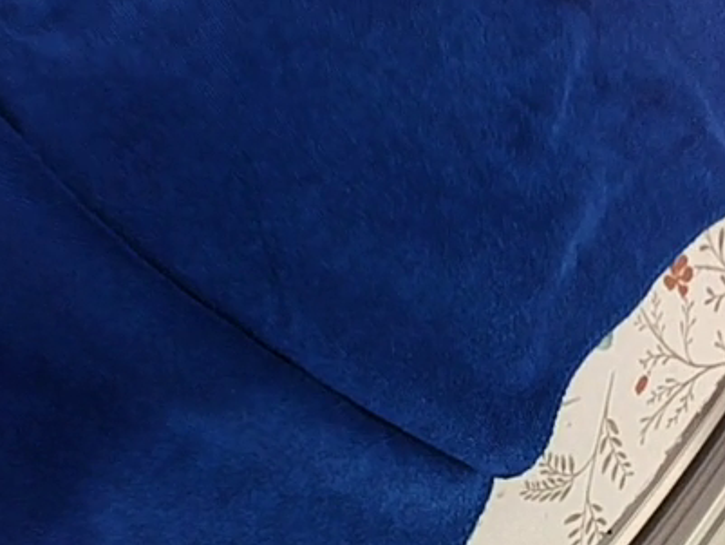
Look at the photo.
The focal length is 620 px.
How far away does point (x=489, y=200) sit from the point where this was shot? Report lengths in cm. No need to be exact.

I'd estimate 20cm.

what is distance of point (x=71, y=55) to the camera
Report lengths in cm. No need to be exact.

Depth: 15cm.

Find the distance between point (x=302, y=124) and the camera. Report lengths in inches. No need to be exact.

It's about 7in away.

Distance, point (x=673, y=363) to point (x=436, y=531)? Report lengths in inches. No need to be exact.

Around 5in.

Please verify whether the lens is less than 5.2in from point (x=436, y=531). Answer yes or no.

No.

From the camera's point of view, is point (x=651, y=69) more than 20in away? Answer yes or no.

No.

